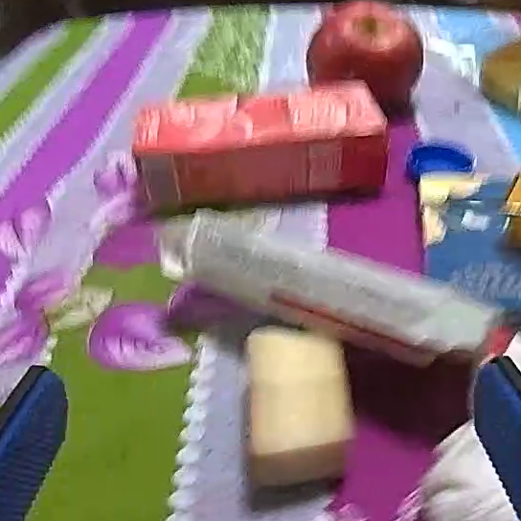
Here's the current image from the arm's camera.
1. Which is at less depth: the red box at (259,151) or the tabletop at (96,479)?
tabletop
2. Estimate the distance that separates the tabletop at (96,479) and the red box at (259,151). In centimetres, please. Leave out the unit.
17.8
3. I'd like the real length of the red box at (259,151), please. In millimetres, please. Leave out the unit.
132
